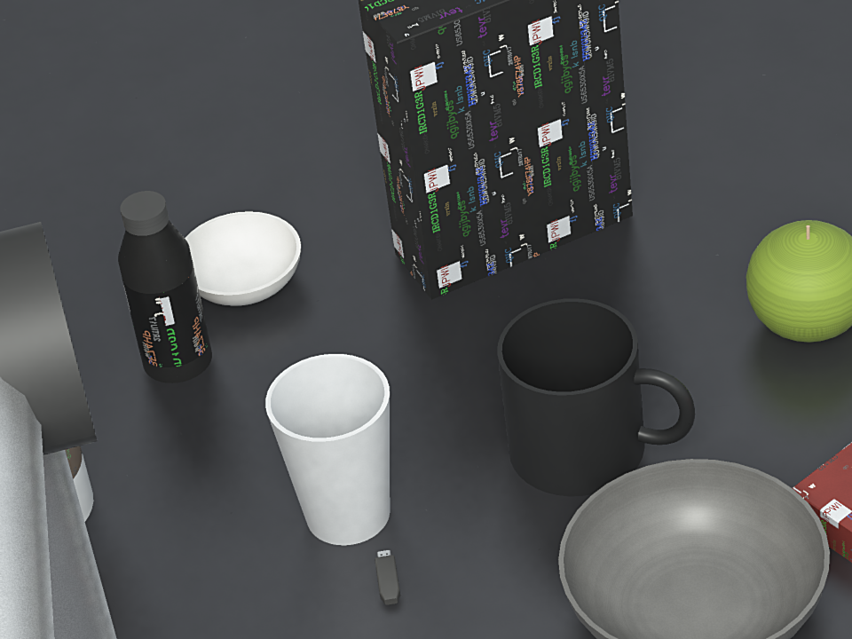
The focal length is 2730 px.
The estimated depth of the bottle at (161, 292) from the camera is 181 cm.
From the viewpoint of this photo, the bowl at (243, 256) is 194 cm away.
The mug at (583, 422) appears at a camera distance of 170 cm.
In this image, the depth of the plug at (387, 578) is roughly 170 cm.
Measured point to point, the bowl at (243, 256) and the bottle at (161, 292) are 15 cm apart.
The spot at pixel (518, 207) appears at a camera distance of 188 cm.
The spot at pixel (129, 236) sits 179 cm from the camera.
The spot at pixel (299, 331) appears at a camera distance of 189 cm.
